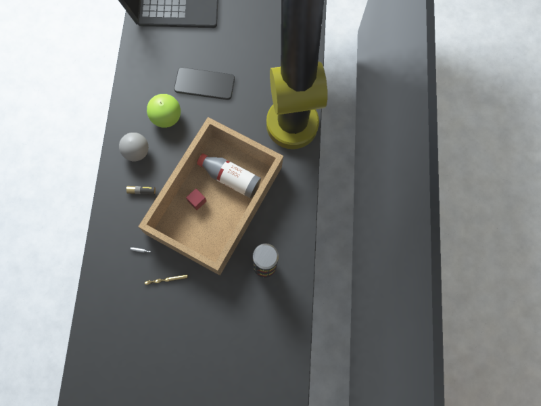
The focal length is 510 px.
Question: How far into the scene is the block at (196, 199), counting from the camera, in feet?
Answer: About 4 ft

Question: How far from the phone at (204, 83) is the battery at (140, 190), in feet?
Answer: About 1 ft

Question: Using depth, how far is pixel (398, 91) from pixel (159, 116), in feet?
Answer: About 2 ft

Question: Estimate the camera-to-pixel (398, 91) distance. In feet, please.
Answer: About 5 ft

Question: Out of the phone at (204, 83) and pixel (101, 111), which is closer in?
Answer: The phone at (204, 83)

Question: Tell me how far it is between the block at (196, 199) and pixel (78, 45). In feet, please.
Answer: About 5 ft

